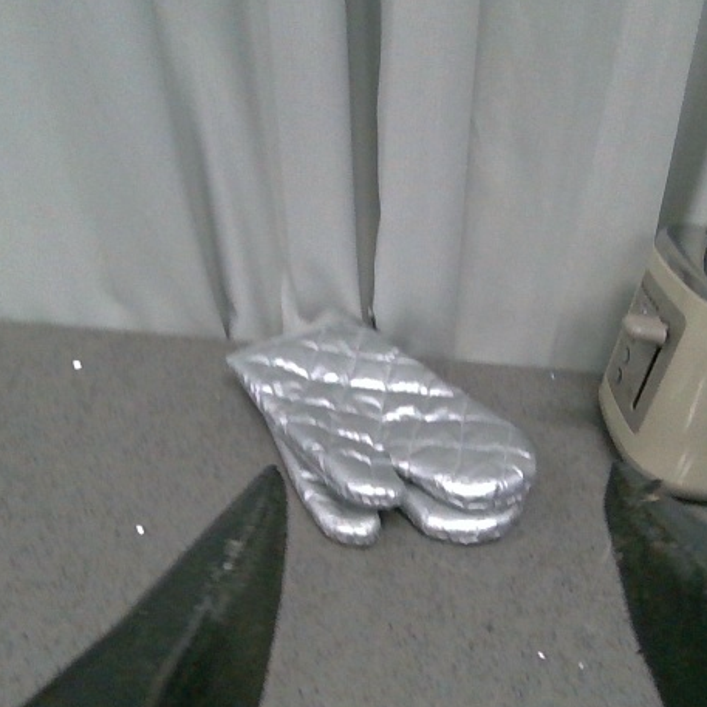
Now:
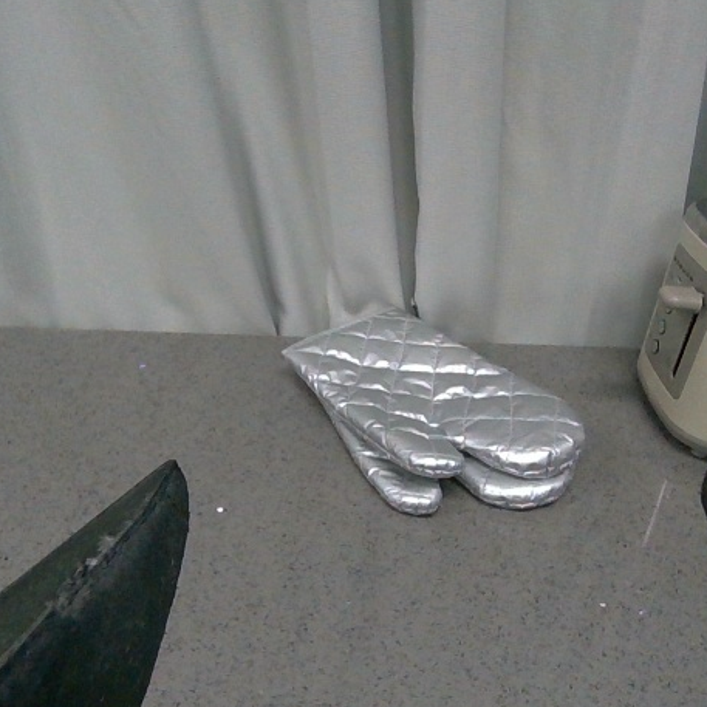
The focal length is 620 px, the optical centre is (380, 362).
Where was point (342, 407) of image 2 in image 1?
[283, 424]
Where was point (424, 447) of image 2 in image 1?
[364, 474]
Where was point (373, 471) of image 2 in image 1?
[310, 495]
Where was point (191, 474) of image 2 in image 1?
[114, 487]
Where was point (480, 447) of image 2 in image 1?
[425, 476]
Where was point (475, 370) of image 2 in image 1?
[429, 390]
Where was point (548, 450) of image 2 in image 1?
[495, 483]
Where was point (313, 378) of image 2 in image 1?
[255, 389]
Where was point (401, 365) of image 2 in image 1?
[351, 381]
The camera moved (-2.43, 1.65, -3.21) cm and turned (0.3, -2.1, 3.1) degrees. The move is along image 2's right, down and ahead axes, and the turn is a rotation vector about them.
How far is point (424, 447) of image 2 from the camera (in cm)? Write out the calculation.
Match in image 1: (364, 474)
Lens distortion: small
With the camera's turn undone = (364, 474) rotated by (-0.3, 2.1, -3.1) degrees = (393, 477)
Parallax in x = 393 − 424 = -31 px
Pixels from centre = 393 − 380 = 13 px
Depth = (focal length × move right − pixels from centre × move ahead) / parallax = (620 × (-2.43) − 13 × (-3.21)) / (-31) = (-1506.6 − (-41.73)) / (-31) = -1464.87 / (-31) = 47.3 cm
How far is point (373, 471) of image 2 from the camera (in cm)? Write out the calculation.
Match in image 1: (310, 495)
Lens distortion: small
With the camera's turn undone = (310, 495) rotated by (-0.3, 2.1, -3.1) degrees = (340, 501)
Parallax in x = 340 − 373 = -33 px
Pixels from centre = 340 − 380 = -40 px
Depth = (focal length × move right − pixels from centre × move ahead) / parallax = (620 × (-2.43) − (-40) × (-3.21)) / (-33) = (-1506.6 − 128.4) / (-33) = -1635 / (-33) = 49.5 cm
